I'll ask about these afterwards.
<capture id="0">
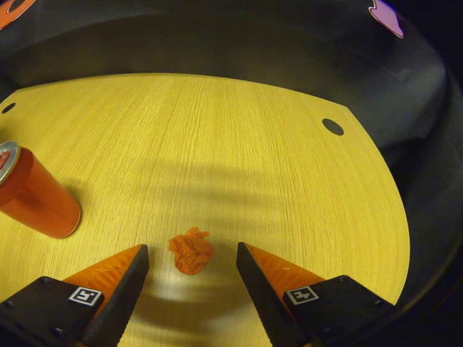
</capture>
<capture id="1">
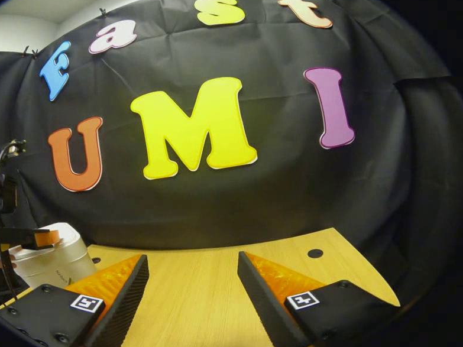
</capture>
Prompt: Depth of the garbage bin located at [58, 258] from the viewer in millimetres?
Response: 219 mm or so.

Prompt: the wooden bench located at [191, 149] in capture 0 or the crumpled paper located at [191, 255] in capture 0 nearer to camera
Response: The crumpled paper is in front.

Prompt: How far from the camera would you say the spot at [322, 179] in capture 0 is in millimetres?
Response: Roughly 256 mm from the viewpoint.

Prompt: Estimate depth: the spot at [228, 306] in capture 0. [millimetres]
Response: Depth: 136 mm.

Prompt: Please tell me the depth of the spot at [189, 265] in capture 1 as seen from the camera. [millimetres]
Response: It's about 562 mm away.

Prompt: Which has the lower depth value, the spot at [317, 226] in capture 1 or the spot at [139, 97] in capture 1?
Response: Should be the spot at [139, 97] in capture 1.

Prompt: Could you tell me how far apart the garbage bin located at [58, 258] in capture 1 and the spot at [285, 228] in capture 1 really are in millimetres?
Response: Approximately 679 mm.

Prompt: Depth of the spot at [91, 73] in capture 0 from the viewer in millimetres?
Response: It's roughly 307 mm from the lens.

